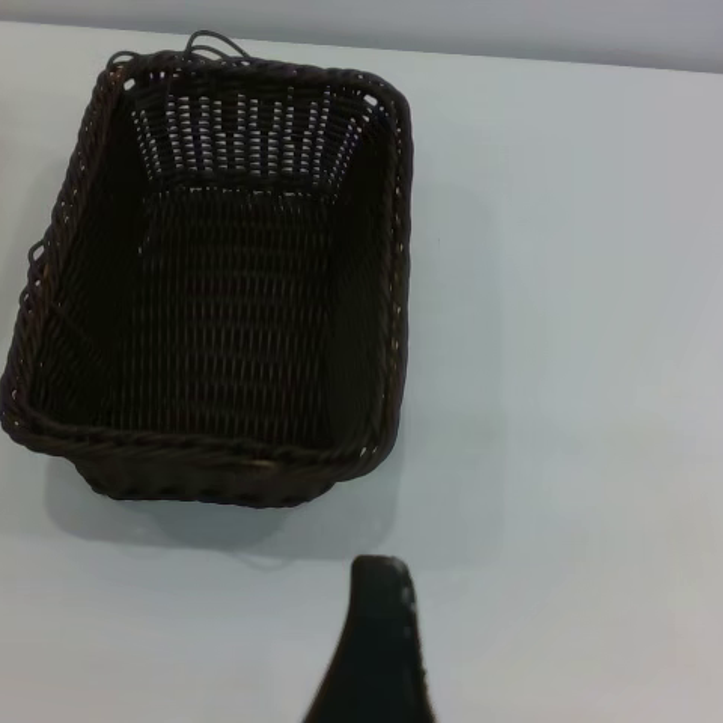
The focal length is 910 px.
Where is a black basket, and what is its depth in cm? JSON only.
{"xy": [229, 288], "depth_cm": 60.3}
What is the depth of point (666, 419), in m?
0.548
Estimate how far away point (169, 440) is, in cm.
44.0
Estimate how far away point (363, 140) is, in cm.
60.2
